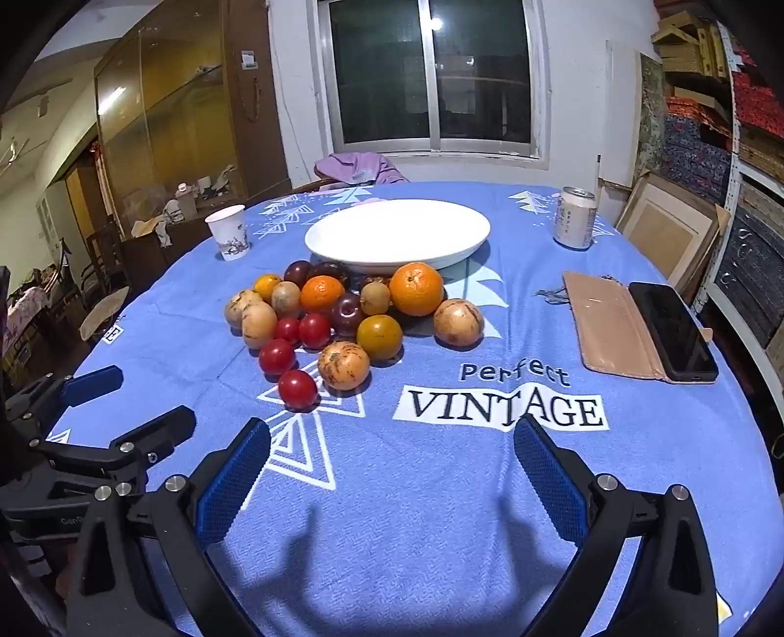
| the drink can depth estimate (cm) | 37 |
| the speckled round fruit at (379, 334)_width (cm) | 4 |
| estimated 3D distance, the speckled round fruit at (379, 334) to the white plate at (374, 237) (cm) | 25 |
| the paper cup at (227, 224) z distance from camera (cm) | 42 |
